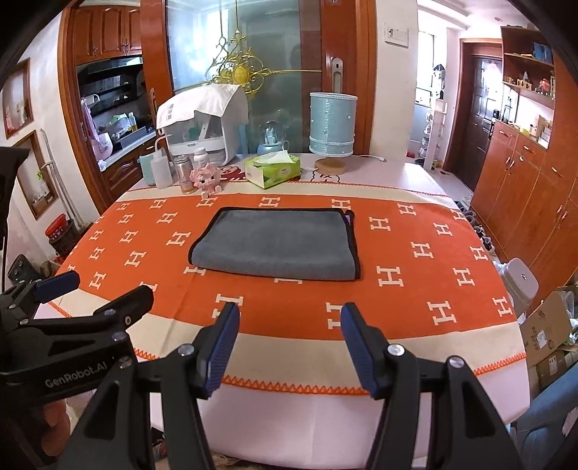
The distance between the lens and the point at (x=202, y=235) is 425 mm.
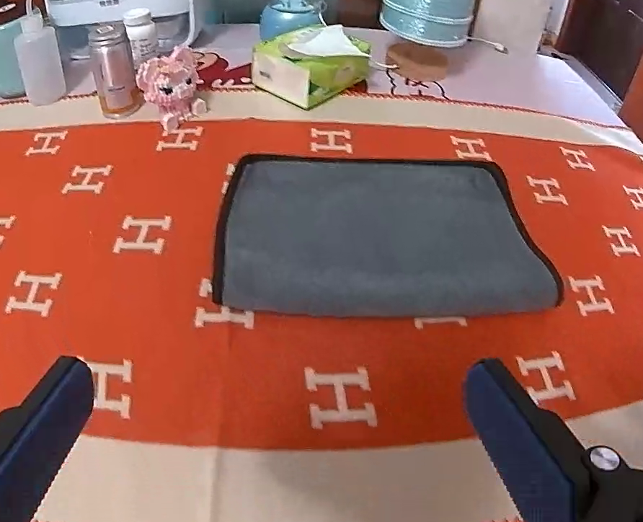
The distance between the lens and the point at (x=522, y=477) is 83 mm.
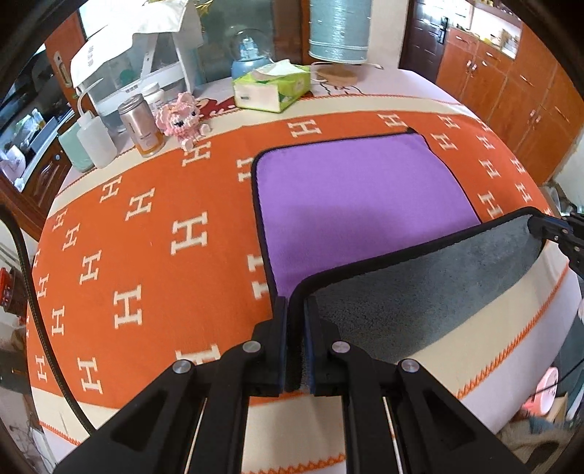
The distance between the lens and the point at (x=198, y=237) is 235 mm.
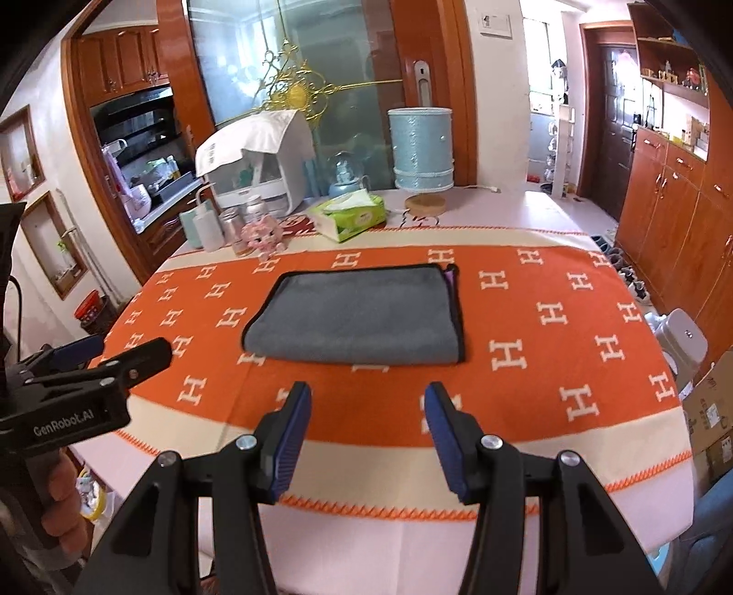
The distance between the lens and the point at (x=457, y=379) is 313 mm.
